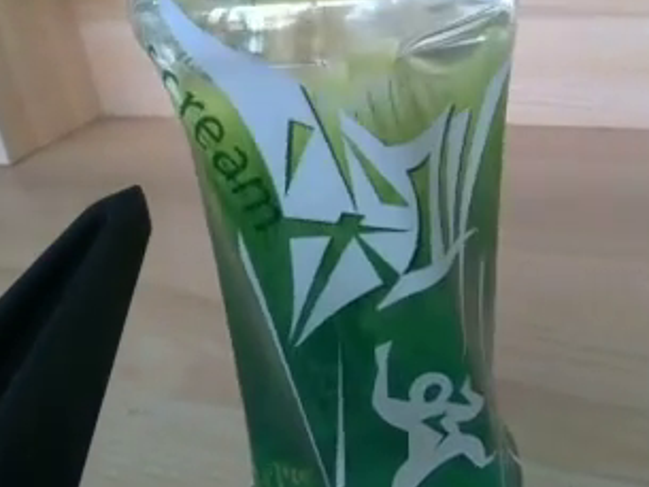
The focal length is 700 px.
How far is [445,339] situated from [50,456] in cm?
7.1

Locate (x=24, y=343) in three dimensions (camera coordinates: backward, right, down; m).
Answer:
(-0.091, -0.037, 0.013)

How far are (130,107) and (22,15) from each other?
9.8 cm

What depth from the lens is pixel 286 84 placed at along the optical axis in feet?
0.342

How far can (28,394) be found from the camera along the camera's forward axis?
82 millimetres

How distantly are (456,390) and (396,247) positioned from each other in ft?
0.116

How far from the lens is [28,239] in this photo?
0.408m

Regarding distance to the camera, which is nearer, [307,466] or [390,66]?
[390,66]

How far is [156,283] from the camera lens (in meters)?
0.347

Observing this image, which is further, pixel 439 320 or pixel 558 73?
pixel 558 73

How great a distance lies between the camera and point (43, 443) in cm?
8.4

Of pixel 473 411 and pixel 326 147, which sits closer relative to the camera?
pixel 326 147

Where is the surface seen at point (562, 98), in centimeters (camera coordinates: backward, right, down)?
(-41.9, 14.7, -8.9)

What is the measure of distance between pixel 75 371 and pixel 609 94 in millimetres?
387

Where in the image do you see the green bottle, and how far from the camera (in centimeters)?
(341, 258), 11.7 centimeters

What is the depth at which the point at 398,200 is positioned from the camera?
0.375 feet

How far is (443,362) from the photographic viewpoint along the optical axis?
0.131 metres

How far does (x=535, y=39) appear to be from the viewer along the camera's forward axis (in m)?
0.405
